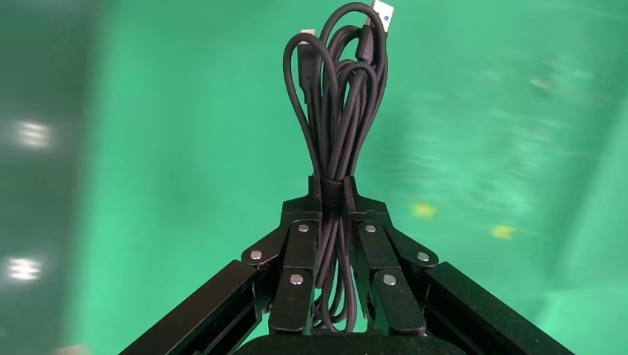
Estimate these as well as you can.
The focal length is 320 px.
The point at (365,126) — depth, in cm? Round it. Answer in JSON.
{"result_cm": 15}

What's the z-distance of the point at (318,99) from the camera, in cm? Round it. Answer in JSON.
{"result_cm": 15}

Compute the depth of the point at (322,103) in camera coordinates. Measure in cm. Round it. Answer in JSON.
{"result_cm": 15}

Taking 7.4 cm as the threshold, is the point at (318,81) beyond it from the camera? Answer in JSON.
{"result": true}

